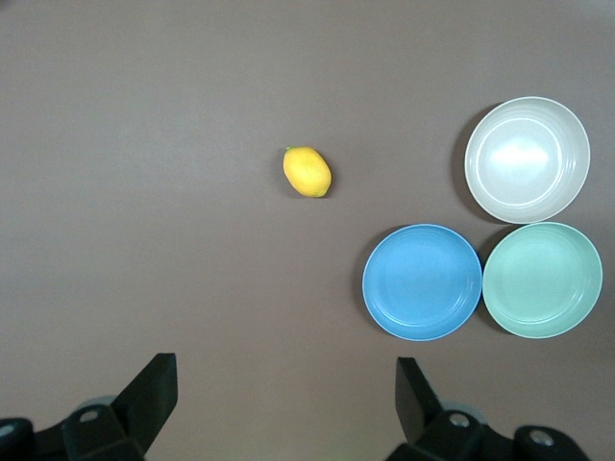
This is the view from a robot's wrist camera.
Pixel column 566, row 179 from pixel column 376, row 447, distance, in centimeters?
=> 56.8
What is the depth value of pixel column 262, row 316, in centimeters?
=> 64.8
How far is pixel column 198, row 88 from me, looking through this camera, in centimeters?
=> 59.8
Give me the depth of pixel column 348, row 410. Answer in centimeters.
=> 66.9
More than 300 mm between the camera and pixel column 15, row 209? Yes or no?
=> Yes
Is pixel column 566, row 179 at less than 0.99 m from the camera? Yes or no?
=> Yes
